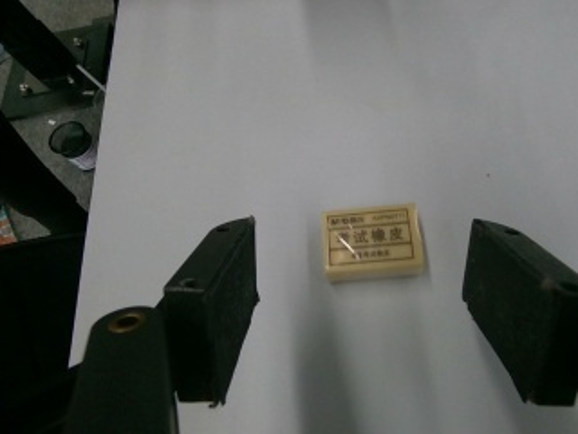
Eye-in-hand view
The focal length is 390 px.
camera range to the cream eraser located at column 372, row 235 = 5.2 in
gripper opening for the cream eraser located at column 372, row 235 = 1.2 in
